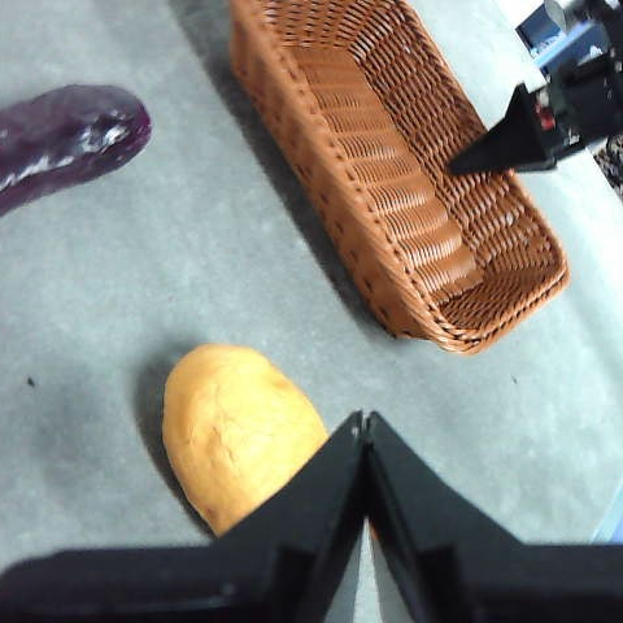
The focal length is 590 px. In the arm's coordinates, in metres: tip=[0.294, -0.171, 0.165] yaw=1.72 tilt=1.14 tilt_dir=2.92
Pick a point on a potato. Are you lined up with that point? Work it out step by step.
Potato: pixel (239, 430)
Where the gripper would land if lowered straight down: (123, 574)
Gap right in the image ≈ 0.015 m
Gap up in the image ≈ 0.043 m
Image right, in the arm's axes = (cos(yaw), sin(yaw)) = (cos(1.72), sin(1.72)) = (-0.149, 0.989)
Image up, in the arm's axes = (-sin(yaw), cos(yaw)) = (-0.989, -0.149)
Move = gap right * image right + gap up * image up = 0.015 * (-0.149, 0.989) + 0.043 * (-0.989, -0.149) = (-0.045, 0.008) m
Goal = tip + move = (0.294, -0.171) + (-0.045, 0.008) = (0.249, -0.163) m
Length of the move = sqrt((-0.045)^2 + 0.008^2) = 0.046 m
Lined up (within 0.02 m)? 0.046 >= 0.02, so no
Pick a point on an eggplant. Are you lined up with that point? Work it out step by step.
Eggplant: pixel (36, 156)
Where the gripper would land if lowered straight down: (123, 574)
Gap right in the image ≈ -0.086 m
Gap up in the image ≈ 0.144 m
Image right, in the arm's axes = (cos(yaw), sin(yaw)) = (cos(1.72), sin(1.72)) = (-0.149, 0.989)
Image up, in the arm's axes = (-sin(yaw), cos(yaw)) = (-0.989, -0.149)
Move = gap right * image right + gap up * image up = -0.086 * (-0.149, 0.989) + 0.144 * (-0.989, -0.149) = (-0.130, -0.107) m
Goal = tip + move = (0.294, -0.171) + (-0.130, -0.107) = (0.164, -0.278) m
Length of the move = sqrt((-0.130)^2 + (-0.107)^2) = 0.168 m
Lined up (within 0.02 m)? 0.168 >= 0.02, so no
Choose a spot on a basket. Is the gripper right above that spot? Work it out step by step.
Basket: pixel (393, 170)
Where the gripper would land if lowered straight down: (123, 574)
Gap right in the image ≈ 0.130 m
Gap up in the image ≈ 0.312 m
Image right, in the arm's axes = (cos(yaw), sin(yaw)) = (cos(1.72), sin(1.72)) = (-0.149, 0.989)
Image up, in the arm's axes = (-sin(yaw), cos(yaw)) = (-0.989, -0.149)
Move = gap right * image right + gap up * image up = 0.130 * (-0.149, 0.989) + 0.312 * (-0.989, -0.149) = (-0.328, 0.082) m
Goal = tip + move = (0.294, -0.171) + (-0.328, 0.082) = (-0.034, -0.089) m
Length of the move = sqrt((-0.328)^2 + 0.082^2) = 0.338 m
Lined up (within 0.02 m)? 0.338 >= 0.02, so no
